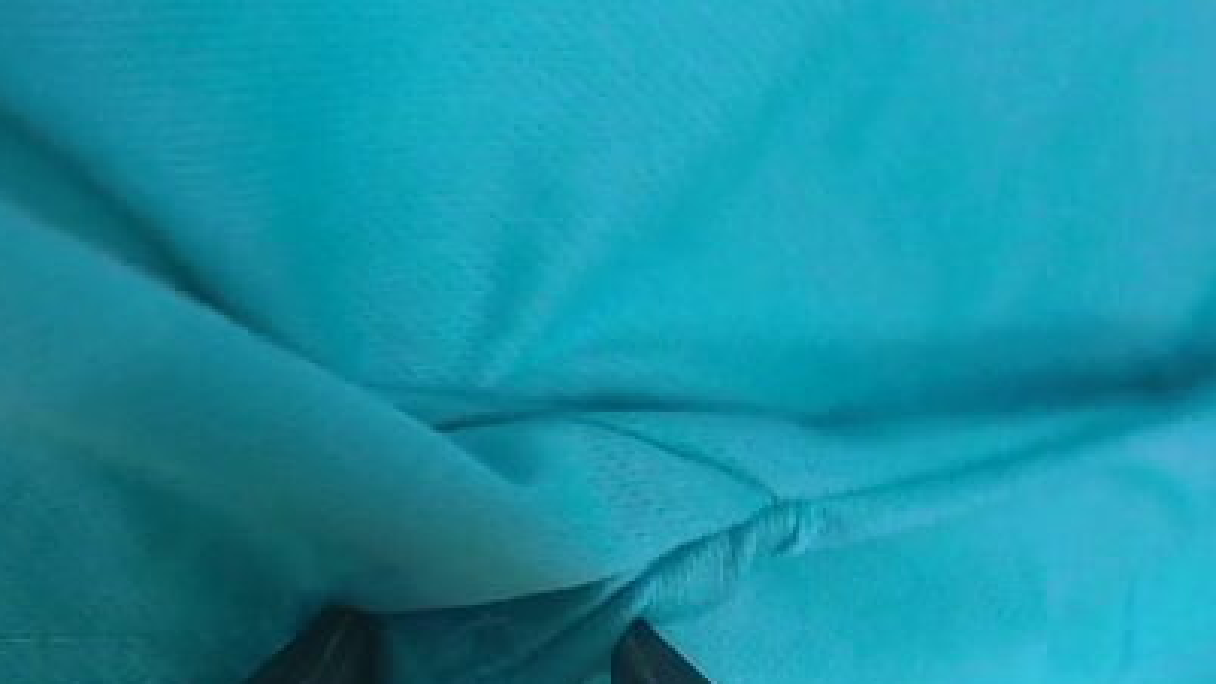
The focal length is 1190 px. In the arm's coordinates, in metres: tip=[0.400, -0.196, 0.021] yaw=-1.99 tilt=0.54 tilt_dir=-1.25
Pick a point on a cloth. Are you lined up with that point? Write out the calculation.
Cloth: pixel (860, 225)
Spot straight below the gripper: (475, 633)
Error right in the picture ≈ 0.054 m
Error up in the picture ≈ 0.045 m
Picture right, in the arm's axes = (cos(yaw), sin(yaw)) = (cos(-1.99), sin(-1.99)) = (-0.407, -0.913)
Picture up, in the arm's axes = (-sin(yaw), cos(yaw)) = (0.913, -0.407)
Move = error right × picture right + error up × picture up = 0.054 × (-0.407, -0.913) + 0.045 × (0.913, -0.407) = (0.019, -0.068) m
Target = tip + move = (0.400, -0.196) + (0.019, -0.068) = (0.419, -0.264) m
Distance to move = √(0.019² + (-0.068)²) = 0.071 m
Lined up (within 0.02 m)? 0.071 ≥ 0.02, so no
